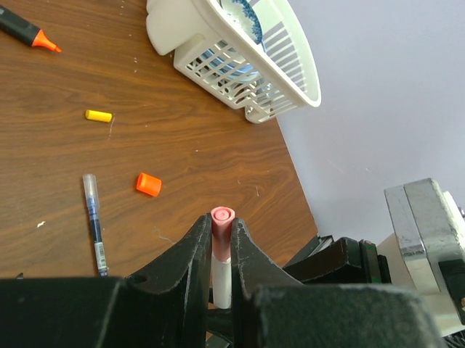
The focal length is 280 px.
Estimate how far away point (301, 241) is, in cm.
72.0
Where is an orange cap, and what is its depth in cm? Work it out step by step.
Pixel: (149, 185)
Edge pixels: (137, 180), (160, 189)
Size in the image = sqrt((160 - 137)**2 + (189 - 180)**2) = 25 px
Actual size ~ 3.4 cm
Depth = focal length * actual size / size in the image = 280 * 3.4 / 25 = 38.1 cm
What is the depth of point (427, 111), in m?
0.661
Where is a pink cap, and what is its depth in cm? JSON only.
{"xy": [223, 215], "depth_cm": 13.6}
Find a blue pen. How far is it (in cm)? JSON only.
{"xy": [89, 179], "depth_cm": 34.1}
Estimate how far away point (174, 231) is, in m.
0.425
